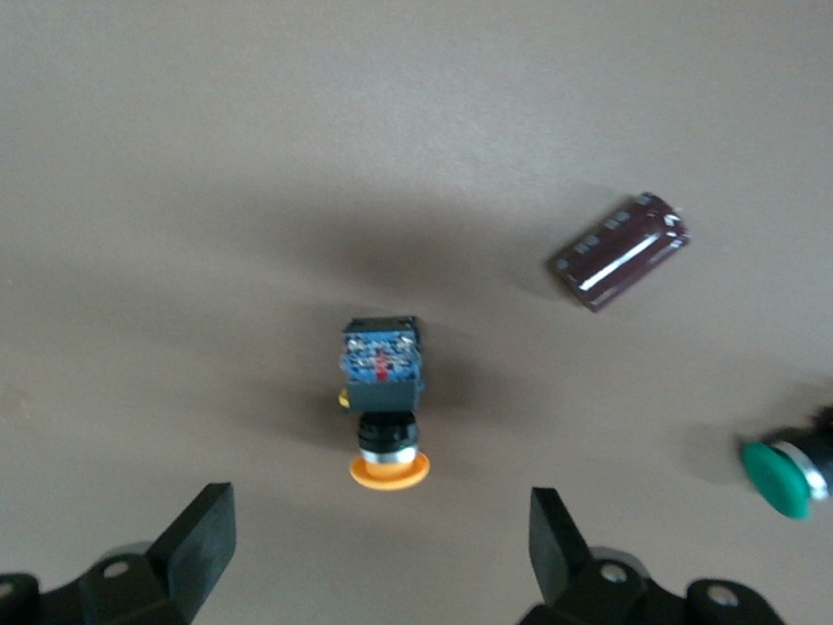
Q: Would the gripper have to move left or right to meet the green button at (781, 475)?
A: Right, that's it.
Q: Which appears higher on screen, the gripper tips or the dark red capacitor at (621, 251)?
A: In the picture, the dark red capacitor at (621, 251) appears higher than the gripper tips.
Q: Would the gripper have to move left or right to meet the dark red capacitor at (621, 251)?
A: Right, that's it.
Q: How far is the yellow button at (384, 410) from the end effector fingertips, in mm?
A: The fingertips are 71 mm from the yellow button at (384, 410).
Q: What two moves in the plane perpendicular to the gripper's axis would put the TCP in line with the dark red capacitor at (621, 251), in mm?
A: In the tool frame, pointing the fingers straight at the dark red capacitor at (621, 251) calls for a shift of 98 mm right and 80 mm up.
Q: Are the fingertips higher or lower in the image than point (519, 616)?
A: In the image, the fingertips appear higher than point (519, 616).
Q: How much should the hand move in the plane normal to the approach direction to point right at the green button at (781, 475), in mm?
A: Aligning the claw with the green button at (781, 475) in the end effector's frame takes 185 mm right and 26 mm down.
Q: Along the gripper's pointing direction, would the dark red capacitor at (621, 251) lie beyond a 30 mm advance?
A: Yes.
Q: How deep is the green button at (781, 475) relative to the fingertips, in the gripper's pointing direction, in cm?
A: 7.1 cm from the fingertips.
